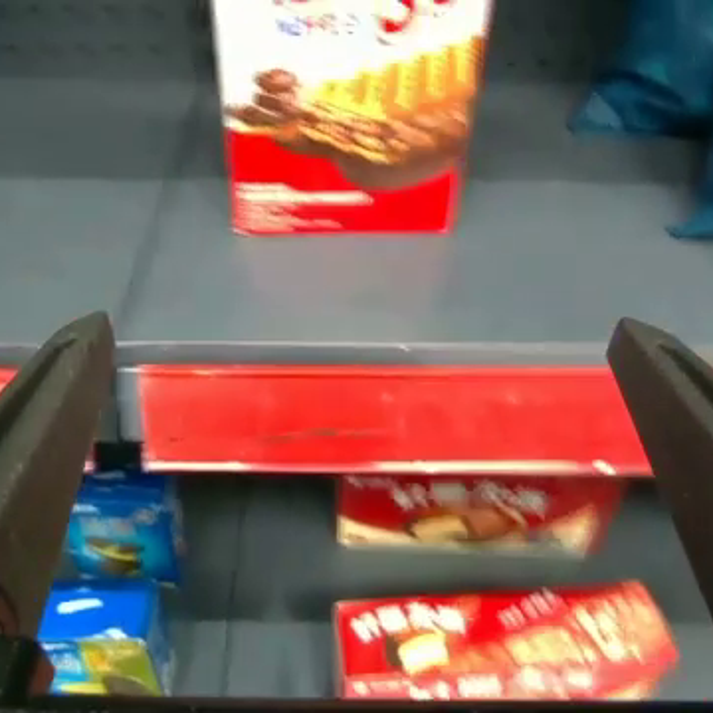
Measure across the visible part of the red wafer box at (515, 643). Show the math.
Physical span ≈ 25.6 cm
Edge pixels: (340, 649), (672, 639)
Span in the image = sqrt((672 - 340)^2 + (649 - 639)^2) = 332 px
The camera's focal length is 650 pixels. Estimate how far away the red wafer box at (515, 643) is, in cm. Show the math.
Depth = focal length * physical span / span in the image = 650 * 25.6 / 332 = 50.1 cm
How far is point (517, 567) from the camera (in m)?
0.66
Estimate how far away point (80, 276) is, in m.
0.28
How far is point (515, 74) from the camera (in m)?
0.49
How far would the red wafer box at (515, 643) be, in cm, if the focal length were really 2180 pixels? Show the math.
Depth = focal length * physical span / span in the image = 2180 * 25.6 / 332 = 168.1 cm
